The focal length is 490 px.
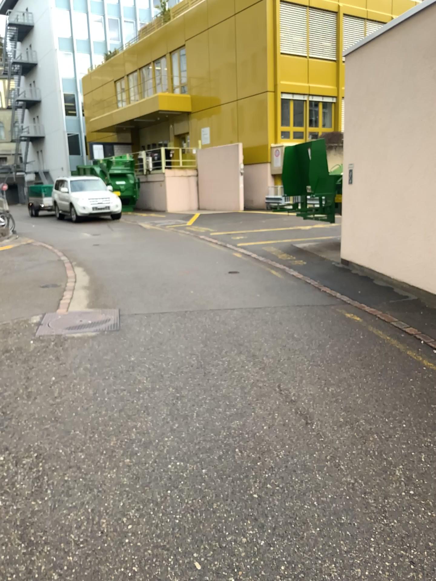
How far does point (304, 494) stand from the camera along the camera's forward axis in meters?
2.44

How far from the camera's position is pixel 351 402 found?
3414 mm

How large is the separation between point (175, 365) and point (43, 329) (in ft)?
5.33

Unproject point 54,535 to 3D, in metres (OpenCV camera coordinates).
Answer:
(-0.73, 1.12, 2.17)

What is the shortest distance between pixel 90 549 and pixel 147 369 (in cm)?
191

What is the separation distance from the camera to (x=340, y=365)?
4.04 metres

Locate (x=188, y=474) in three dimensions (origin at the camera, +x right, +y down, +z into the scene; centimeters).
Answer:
(-15, 102, 260)

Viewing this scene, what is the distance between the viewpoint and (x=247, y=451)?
2.80m

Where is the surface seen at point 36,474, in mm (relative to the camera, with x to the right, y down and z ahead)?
(-968, 1019, 2604)

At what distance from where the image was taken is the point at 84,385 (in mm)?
3664

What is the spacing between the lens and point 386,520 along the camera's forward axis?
2270mm

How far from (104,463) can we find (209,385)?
1.13m

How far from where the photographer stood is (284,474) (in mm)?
2596

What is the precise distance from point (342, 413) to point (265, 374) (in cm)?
78

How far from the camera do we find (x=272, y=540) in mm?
2141

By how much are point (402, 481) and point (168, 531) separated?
4.08 ft

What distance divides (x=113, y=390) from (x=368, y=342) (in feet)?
7.73

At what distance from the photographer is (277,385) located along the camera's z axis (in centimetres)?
367
